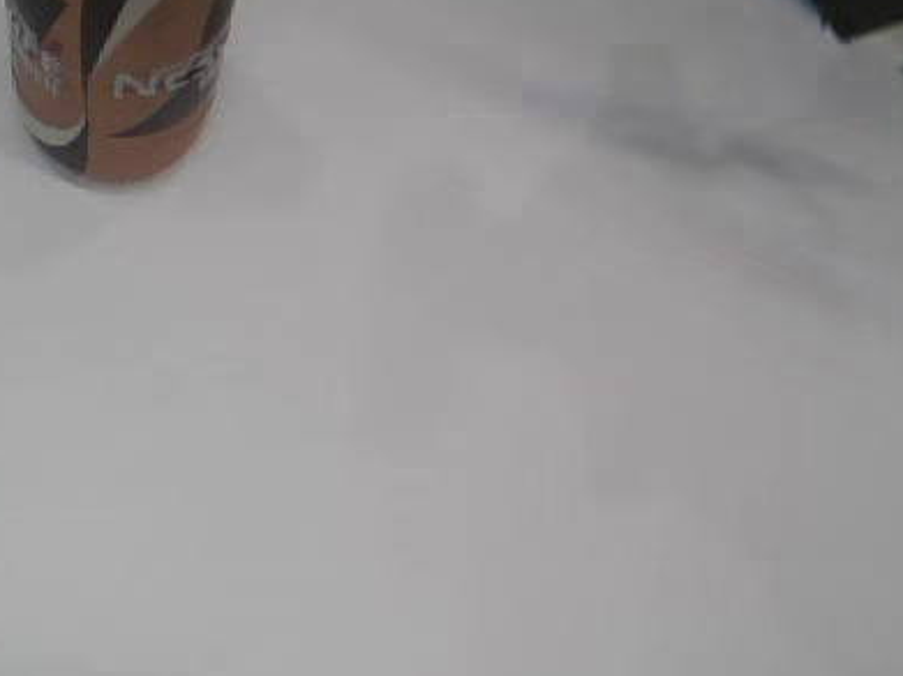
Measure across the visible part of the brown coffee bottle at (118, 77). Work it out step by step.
True size ~ 5.4 cm
Edges: (12, 77), (218, 77)
Size in pixels = 218 - 12 = 206 px
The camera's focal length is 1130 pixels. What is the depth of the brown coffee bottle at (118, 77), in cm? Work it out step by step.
Depth = focal length * true size / size in pixels = 1130 * 5.4 / 206 = 29.6 cm
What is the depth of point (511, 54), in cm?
38.2
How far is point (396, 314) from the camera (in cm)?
35.6
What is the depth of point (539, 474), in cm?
35.7
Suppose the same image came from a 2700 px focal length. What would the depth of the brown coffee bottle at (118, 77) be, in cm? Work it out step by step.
Depth = focal length * true size / size in pixels = 2700 * 5.4 / 206 = 70.8 cm
